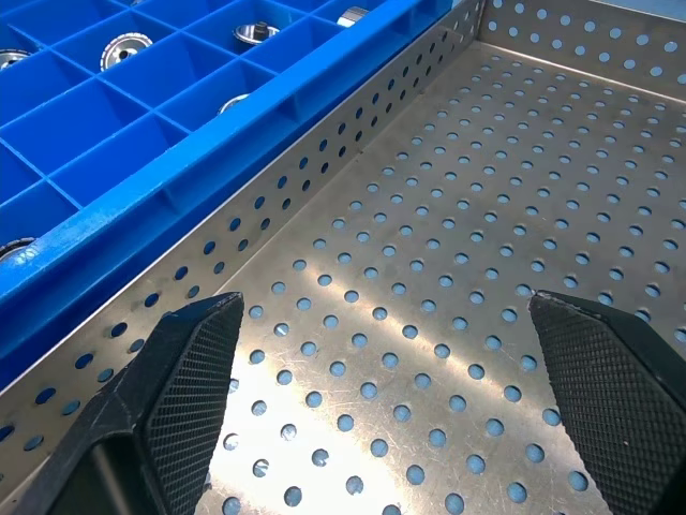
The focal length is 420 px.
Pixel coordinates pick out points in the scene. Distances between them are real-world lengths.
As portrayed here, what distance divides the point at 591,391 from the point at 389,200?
17.3cm

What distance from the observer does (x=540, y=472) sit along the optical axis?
15.8 cm

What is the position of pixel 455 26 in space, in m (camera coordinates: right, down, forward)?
(0.084, -0.160, 0.292)

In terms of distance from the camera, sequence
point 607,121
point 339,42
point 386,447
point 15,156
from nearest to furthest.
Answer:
point 386,447, point 15,156, point 339,42, point 607,121

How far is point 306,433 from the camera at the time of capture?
170mm

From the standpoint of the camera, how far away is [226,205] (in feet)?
0.593

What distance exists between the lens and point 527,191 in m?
0.241

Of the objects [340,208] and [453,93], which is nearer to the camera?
[340,208]

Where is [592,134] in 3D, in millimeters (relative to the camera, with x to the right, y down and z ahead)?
(165, -78, 268)

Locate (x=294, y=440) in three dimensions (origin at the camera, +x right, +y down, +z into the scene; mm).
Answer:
(-16, 74, 169)

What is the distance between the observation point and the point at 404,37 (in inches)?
10.42

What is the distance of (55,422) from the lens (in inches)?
6.40

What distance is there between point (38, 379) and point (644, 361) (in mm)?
173

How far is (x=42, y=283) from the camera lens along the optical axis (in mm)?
148

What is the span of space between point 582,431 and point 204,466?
2.79 inches

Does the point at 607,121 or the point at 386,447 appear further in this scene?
the point at 607,121

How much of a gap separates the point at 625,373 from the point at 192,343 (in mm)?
72

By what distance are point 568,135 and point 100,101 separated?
0.284 m

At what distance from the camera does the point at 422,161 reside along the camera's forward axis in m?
0.257

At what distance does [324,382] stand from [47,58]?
252 mm

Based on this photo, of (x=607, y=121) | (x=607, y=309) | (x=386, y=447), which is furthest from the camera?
(x=607, y=121)

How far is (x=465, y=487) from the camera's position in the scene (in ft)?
0.513

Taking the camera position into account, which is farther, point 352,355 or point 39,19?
point 39,19
